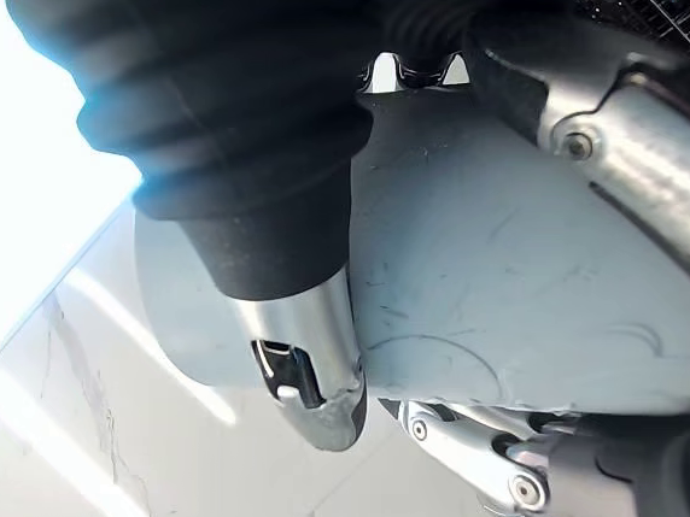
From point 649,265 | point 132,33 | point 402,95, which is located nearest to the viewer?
point 132,33

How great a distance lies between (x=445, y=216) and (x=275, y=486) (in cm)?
61.7

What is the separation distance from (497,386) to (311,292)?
1.75 inches

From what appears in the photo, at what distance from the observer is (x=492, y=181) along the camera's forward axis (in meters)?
0.072

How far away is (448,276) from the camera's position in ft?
0.248

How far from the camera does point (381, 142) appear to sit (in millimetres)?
81

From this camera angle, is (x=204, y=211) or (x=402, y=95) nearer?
(x=204, y=211)

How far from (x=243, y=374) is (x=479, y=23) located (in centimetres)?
8.9

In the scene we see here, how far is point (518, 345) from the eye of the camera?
7.3 centimetres

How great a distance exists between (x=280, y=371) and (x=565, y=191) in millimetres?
64

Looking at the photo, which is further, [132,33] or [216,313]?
[216,313]

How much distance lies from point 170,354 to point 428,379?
0.068 m

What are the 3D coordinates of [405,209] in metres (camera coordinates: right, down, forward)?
(0.013, -0.010, 0.077)

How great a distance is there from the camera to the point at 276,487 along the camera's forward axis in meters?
0.552

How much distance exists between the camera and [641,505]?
6.3 centimetres

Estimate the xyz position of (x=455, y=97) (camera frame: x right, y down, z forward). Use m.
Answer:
(0.023, -0.034, 0.081)

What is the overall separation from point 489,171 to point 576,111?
17 millimetres

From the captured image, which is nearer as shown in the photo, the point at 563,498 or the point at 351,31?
the point at 351,31

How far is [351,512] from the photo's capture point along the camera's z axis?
21.56 inches

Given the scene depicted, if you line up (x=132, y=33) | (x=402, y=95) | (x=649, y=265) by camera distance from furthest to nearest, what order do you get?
(x=402, y=95)
(x=649, y=265)
(x=132, y=33)

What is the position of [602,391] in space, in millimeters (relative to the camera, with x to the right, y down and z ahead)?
(48, 25, 69)

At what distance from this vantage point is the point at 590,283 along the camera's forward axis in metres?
0.067

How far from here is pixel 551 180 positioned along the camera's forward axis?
0.225 ft
